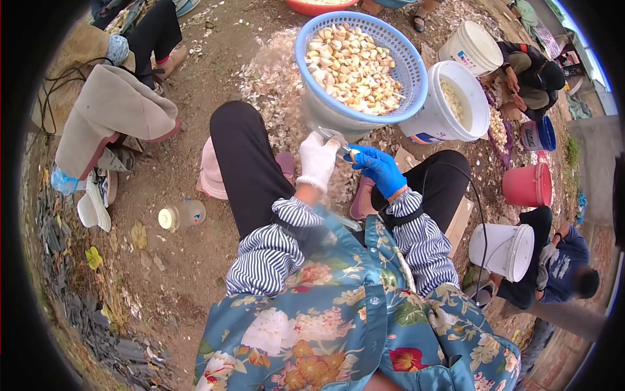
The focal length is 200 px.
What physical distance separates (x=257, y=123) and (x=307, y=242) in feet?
0.864

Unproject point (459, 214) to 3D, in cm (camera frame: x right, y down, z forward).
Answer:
(74.5, 7.3, 91.9)

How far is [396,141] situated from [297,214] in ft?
2.212

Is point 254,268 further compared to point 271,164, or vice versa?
point 271,164

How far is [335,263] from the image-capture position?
331mm

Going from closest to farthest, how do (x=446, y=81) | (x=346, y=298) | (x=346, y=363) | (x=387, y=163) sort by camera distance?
(x=346, y=363) < (x=346, y=298) < (x=387, y=163) < (x=446, y=81)

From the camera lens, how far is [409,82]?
46.3 cm

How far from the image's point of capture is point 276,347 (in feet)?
0.557

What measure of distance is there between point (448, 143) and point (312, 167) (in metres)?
0.927

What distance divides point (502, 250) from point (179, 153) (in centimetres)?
162.8

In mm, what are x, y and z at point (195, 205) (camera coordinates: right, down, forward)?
(-531, 19, 714)

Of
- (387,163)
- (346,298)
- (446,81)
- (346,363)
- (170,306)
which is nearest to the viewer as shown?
(346,363)

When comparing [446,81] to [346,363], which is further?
[446,81]

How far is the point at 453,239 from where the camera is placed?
2.960ft

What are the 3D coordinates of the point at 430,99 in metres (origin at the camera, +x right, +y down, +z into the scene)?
(0.355, -0.337, 0.535)

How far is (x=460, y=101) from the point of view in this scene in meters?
0.641

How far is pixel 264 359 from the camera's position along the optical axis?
146mm

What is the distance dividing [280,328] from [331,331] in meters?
0.061

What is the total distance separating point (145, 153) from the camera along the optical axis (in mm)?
566

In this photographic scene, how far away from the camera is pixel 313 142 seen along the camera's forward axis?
371 mm

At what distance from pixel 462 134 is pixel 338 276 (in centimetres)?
61.1

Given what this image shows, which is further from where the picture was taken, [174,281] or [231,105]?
[174,281]

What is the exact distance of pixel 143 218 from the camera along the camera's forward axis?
67.0 centimetres
